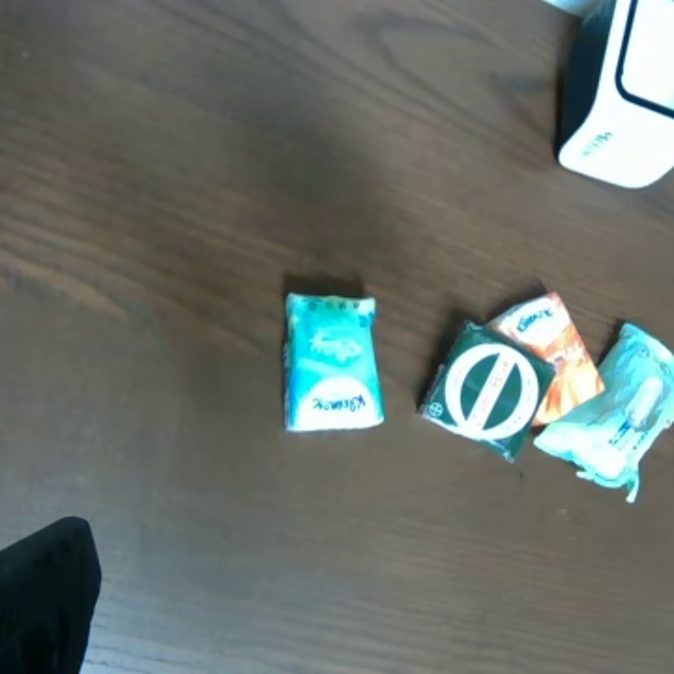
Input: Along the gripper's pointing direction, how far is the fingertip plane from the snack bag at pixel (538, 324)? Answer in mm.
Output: about 283mm
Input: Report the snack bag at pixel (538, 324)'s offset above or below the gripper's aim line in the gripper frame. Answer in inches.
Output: down by 3.6in
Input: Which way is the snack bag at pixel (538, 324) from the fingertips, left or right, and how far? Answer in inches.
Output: right by 3.8in
